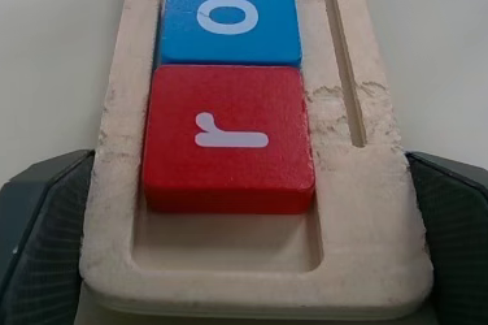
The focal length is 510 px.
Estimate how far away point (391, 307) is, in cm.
8.0
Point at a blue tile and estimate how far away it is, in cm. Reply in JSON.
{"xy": [221, 18], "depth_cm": 11.7}
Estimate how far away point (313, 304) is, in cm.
7.9
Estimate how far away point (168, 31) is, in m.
0.114
